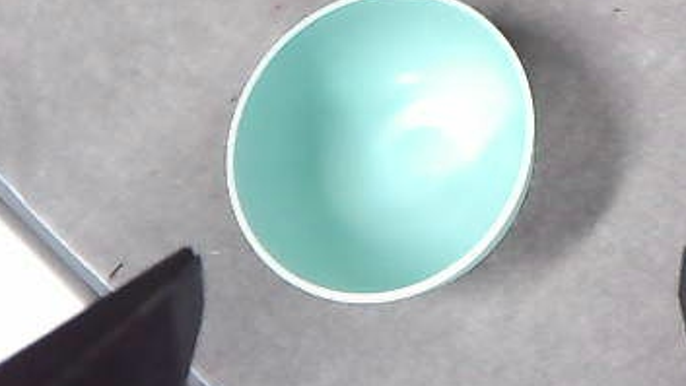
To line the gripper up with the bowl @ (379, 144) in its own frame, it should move 27 millimetres left and 97 millimetres down.
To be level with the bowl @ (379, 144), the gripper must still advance 237 millimetres.
